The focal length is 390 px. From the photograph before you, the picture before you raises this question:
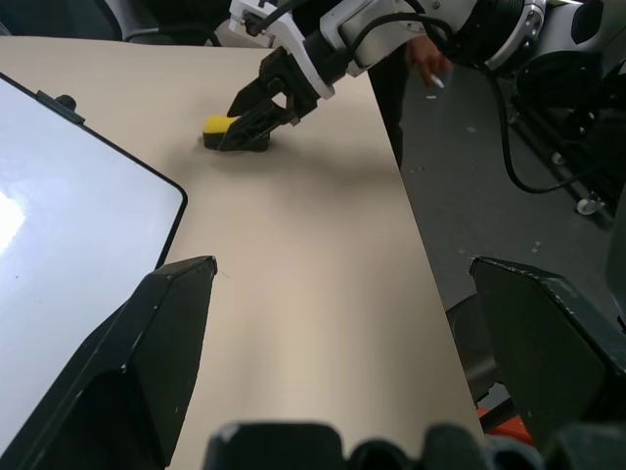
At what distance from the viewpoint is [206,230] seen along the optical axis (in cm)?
30.6

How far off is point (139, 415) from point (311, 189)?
0.974ft

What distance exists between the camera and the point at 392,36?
0.309 meters

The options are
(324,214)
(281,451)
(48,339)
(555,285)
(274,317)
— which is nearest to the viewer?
(281,451)

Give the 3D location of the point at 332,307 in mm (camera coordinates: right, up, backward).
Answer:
(13, -48, -261)

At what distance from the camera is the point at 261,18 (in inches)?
12.37

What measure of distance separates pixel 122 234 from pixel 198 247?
0.183 ft

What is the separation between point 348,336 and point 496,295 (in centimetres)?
16.5

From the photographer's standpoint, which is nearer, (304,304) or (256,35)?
(304,304)

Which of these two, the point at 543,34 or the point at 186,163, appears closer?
the point at 543,34

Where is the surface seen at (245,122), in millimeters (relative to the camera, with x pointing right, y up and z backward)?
(-61, 105, -353)

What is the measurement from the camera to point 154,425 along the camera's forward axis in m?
0.065

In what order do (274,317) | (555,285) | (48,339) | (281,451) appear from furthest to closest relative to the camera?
(274,317)
(48,339)
(555,285)
(281,451)

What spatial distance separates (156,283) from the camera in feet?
0.241

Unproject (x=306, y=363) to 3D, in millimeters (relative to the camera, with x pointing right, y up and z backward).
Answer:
(-4, -76, -231)

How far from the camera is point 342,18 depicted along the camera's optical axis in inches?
11.83

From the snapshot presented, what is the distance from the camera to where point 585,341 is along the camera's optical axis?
6.3cm

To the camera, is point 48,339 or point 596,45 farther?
point 596,45

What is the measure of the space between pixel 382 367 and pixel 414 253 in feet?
0.336

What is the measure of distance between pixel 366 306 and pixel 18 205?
0.221m

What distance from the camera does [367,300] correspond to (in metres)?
0.268

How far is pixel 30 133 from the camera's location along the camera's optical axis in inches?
9.73
